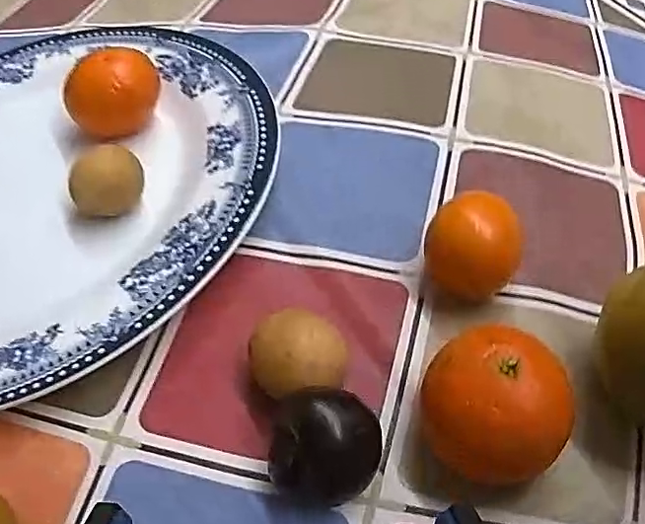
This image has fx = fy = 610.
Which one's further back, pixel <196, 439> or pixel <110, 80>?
Pixel <110, 80>
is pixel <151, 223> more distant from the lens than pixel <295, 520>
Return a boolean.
True
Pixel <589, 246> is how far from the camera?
20.3cm
